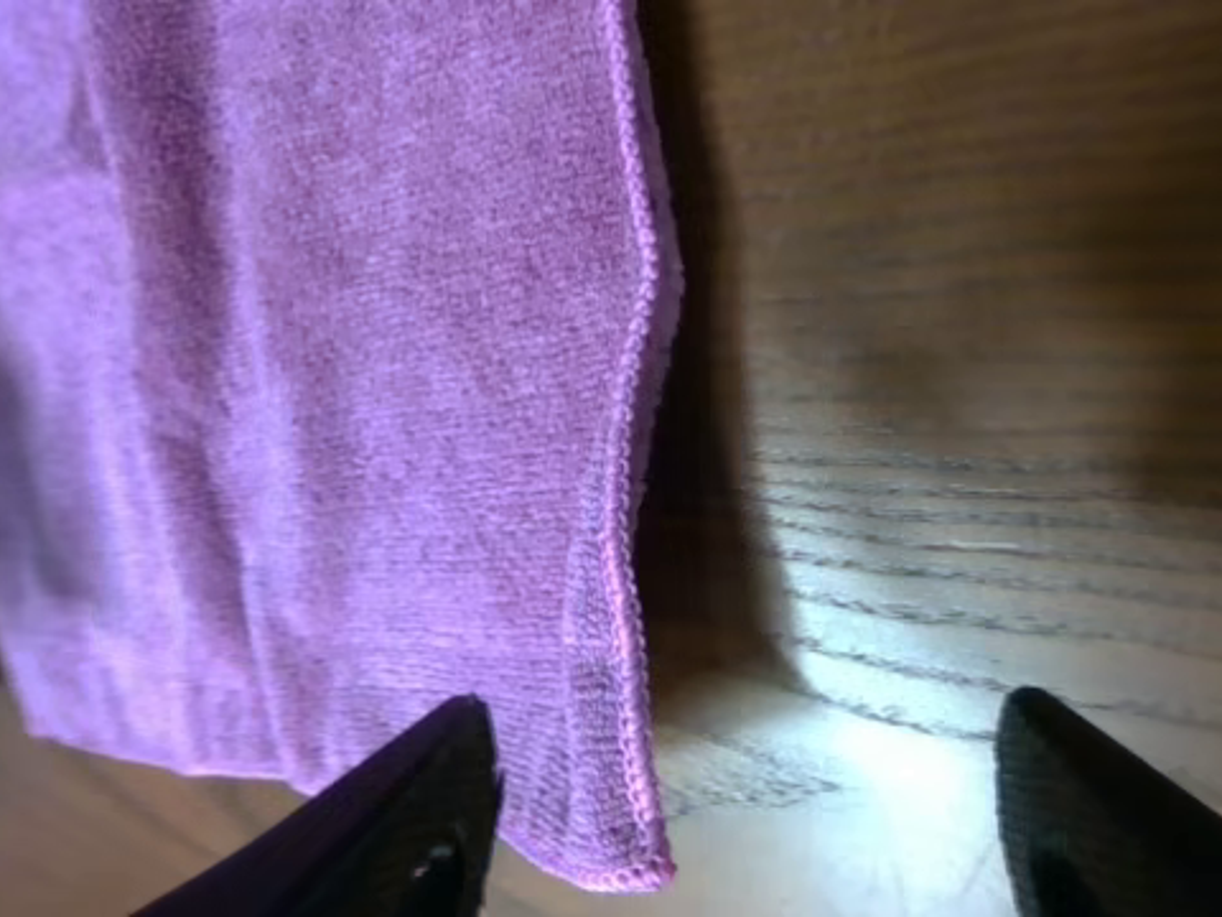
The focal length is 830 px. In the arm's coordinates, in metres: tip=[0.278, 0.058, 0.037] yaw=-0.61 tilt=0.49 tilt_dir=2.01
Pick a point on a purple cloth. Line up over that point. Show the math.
Purple cloth: at (301, 268)
Spot straight below the gripper: (862, 608)
Gap right in the image ≈ -0.124 m
Gap up in the image ≈ 0.057 m
Image right, in the arm's axes = (cos(yaw), sin(yaw)) = (cos(-0.61), sin(-0.61)) = (0.820, -0.573)
Image up, in the arm's axes = (-sin(yaw), cos(yaw)) = (0.573, 0.820)
Move = gap right × image right + gap up × image up = -0.124 × (0.820, -0.573) + 0.057 × (0.573, 0.820) = (-0.069, 0.118) m
New position = tip + move = (0.278, 0.058) + (-0.069, 0.118) = (0.209, 0.176) m
Distance to move = √((-0.069)² + 0.118²) = 0.137 m
Lined up to begin with (within 0.02 m)? 0.137 ≥ 0.02, so no
